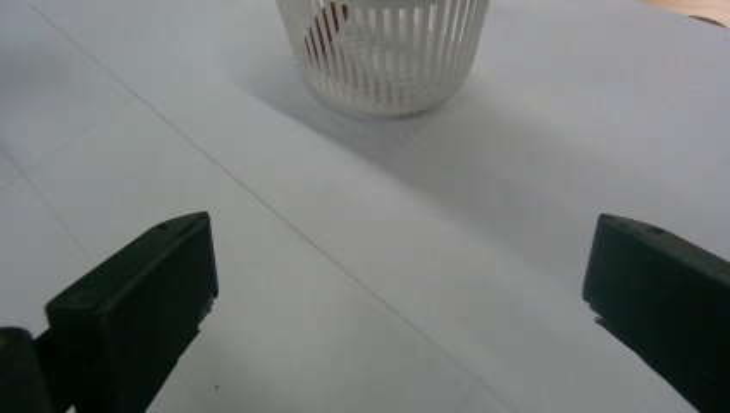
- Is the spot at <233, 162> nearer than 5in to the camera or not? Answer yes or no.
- No
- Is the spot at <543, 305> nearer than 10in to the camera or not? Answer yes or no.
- Yes
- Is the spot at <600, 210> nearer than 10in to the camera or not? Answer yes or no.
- Yes
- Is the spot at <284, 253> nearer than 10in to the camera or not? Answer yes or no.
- Yes
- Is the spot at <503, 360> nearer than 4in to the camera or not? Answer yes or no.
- No
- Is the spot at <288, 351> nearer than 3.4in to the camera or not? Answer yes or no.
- No
